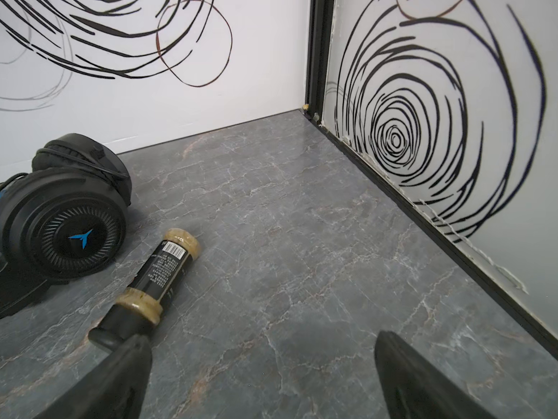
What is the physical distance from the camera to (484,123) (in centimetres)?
25.0

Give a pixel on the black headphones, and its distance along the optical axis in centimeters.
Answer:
(59, 232), 19.2 centimeters

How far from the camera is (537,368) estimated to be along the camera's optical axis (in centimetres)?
18.8

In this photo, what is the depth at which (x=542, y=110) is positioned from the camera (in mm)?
210

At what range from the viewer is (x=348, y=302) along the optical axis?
22.0 centimetres

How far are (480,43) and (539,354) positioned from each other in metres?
0.247

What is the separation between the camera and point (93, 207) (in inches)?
8.22

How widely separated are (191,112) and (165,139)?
0.234 feet

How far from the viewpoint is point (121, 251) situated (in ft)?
0.860

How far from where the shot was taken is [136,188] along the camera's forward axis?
0.334 metres

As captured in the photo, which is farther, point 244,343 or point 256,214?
point 256,214

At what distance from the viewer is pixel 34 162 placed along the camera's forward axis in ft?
0.779

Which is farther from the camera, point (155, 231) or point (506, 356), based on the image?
point (155, 231)

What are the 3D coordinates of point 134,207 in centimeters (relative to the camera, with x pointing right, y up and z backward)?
(-19.5, 0.3, -30.9)

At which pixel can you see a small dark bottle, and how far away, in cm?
(164, 268), 20.6 cm

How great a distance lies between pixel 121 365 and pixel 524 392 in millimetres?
250

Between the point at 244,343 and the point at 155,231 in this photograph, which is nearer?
the point at 244,343

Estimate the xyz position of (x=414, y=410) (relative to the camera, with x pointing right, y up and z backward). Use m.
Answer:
(0.042, -0.058, -0.078)

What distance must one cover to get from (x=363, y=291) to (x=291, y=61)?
0.406 metres
